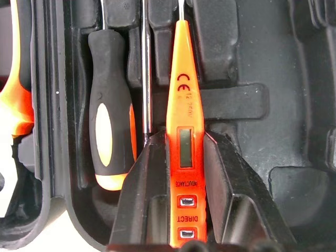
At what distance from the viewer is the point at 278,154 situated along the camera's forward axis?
10.6 cm

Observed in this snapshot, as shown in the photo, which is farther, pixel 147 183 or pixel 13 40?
pixel 13 40

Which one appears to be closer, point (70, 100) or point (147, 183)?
point (147, 183)

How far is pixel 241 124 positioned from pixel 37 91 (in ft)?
0.36

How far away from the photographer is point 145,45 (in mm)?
106

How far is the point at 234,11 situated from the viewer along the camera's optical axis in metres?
0.10

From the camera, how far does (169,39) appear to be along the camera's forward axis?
10.4 centimetres

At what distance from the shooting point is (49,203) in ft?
0.35

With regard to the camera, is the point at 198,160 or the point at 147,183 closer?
the point at 147,183

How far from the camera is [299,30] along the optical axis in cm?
10.2

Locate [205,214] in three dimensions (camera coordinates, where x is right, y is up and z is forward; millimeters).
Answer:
(17, -39, 93)

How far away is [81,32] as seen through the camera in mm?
110

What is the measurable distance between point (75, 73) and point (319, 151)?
0.418 ft

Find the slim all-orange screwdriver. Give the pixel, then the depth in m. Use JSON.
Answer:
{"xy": [181, 131], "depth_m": 0.091}

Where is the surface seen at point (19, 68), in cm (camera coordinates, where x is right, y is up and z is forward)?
(-8.1, 3.2, 11.1)

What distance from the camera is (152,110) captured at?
110mm

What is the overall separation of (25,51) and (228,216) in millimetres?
127
